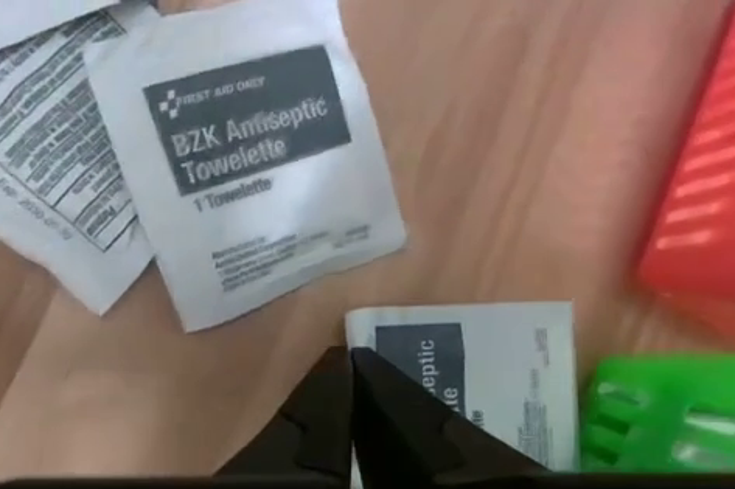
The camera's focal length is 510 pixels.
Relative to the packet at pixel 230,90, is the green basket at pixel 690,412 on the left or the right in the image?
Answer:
right
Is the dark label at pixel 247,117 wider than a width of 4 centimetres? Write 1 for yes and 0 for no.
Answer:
0
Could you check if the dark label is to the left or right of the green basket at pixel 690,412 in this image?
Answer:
left
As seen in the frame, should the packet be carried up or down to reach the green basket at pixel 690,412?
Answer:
down
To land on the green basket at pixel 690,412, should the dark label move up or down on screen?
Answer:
down
